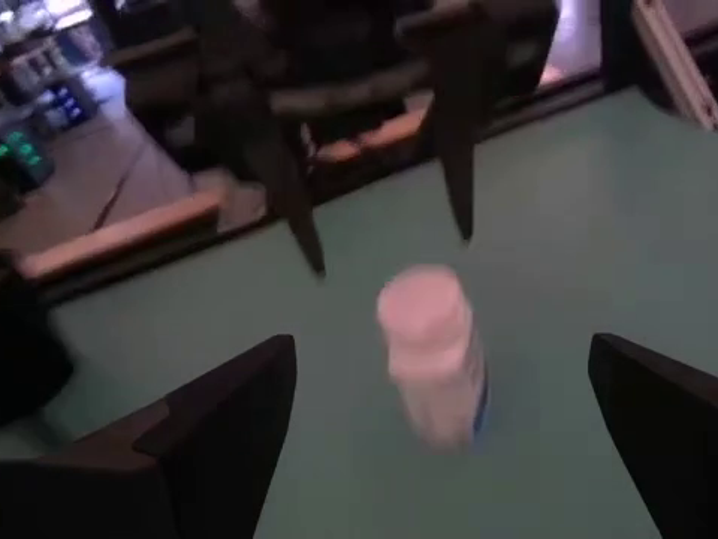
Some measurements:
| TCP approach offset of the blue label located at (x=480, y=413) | 11.3 centimetres |
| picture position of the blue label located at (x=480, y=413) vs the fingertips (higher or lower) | Lower |
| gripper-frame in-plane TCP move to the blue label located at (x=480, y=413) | Right 3.1 centimetres, then down 9.7 centimetres |
